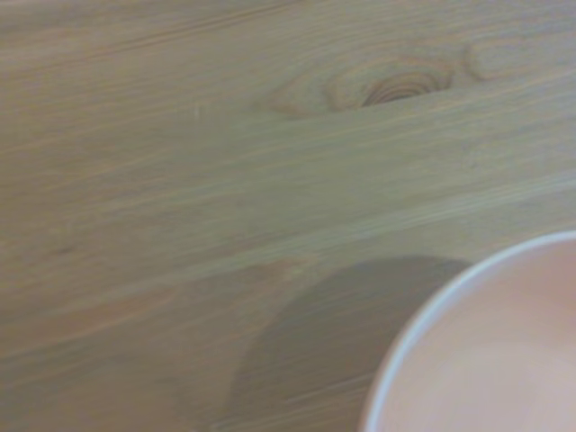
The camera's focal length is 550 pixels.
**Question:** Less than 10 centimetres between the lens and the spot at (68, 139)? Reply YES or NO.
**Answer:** NO

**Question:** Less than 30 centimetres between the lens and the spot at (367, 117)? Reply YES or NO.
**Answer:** YES

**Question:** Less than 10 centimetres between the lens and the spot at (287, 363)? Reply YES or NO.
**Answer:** NO

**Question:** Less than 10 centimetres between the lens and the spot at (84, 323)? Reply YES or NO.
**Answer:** NO

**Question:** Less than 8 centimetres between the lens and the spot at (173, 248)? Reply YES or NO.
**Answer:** NO

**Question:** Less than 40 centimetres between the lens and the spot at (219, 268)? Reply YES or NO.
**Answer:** YES

